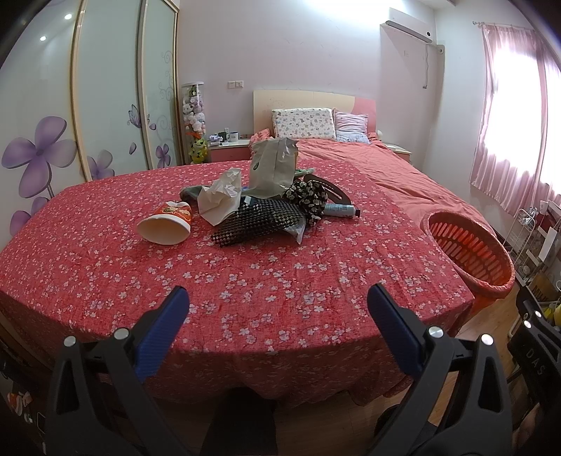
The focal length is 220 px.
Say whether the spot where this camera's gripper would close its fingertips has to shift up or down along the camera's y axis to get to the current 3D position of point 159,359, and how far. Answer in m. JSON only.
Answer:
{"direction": "down", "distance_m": 0.020}

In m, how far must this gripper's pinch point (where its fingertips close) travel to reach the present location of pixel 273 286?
0.120

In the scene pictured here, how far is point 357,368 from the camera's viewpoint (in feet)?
0.773

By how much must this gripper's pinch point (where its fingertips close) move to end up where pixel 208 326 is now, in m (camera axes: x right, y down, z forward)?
(-0.072, 0.064, 0.066)

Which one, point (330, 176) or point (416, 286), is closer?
point (416, 286)

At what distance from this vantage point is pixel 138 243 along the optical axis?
0.975 feet

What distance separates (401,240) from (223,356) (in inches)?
12.31

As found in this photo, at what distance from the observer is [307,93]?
6.697ft

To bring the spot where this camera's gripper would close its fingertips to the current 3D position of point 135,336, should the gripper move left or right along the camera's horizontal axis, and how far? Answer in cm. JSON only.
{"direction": "left", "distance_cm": 5.6}

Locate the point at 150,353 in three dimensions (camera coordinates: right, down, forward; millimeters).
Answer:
(-51, 49, 64)

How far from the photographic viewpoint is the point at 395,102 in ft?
7.181

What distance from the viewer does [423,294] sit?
0.744ft

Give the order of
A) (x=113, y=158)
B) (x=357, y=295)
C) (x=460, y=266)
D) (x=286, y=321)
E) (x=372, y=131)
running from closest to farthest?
(x=286, y=321)
(x=357, y=295)
(x=460, y=266)
(x=113, y=158)
(x=372, y=131)

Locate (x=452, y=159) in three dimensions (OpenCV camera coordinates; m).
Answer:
(2.343, -0.944, 2.116)

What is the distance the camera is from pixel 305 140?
201.7cm

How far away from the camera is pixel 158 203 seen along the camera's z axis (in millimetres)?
406

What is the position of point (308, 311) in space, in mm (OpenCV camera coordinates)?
(31, 87, 217)

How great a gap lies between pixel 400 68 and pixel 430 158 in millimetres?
1394

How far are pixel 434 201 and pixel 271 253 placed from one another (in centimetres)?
122.2

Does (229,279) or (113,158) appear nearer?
(229,279)

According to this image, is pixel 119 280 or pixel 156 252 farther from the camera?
pixel 156 252

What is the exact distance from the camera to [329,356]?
0.197m

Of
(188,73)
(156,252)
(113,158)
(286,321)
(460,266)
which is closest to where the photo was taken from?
(286,321)

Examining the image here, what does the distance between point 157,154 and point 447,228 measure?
6.747ft

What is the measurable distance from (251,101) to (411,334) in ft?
8.266

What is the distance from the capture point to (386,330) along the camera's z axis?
84 mm

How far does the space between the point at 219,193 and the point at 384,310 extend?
0.302m
